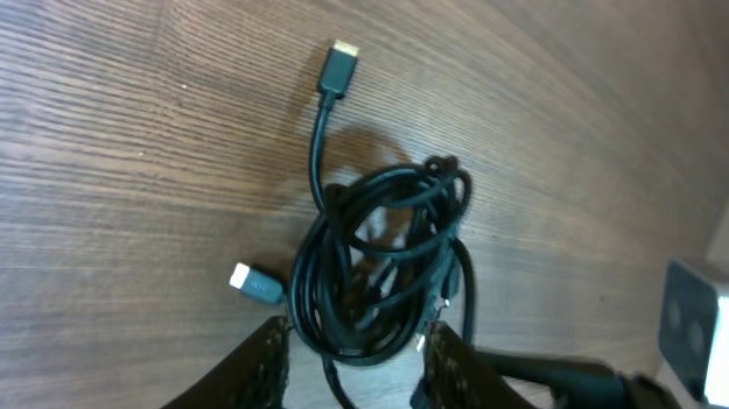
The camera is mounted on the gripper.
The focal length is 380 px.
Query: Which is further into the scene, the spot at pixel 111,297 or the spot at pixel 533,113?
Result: the spot at pixel 533,113
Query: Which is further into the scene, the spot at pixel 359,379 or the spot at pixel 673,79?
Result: the spot at pixel 673,79
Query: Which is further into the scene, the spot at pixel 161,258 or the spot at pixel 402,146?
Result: the spot at pixel 402,146
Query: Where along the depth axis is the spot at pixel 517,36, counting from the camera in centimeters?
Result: 26.1 cm
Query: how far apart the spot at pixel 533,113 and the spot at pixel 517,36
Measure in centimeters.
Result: 6.1 cm
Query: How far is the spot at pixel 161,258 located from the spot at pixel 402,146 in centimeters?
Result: 14.3 cm
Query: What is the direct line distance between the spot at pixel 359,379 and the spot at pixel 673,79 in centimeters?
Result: 46.3 cm
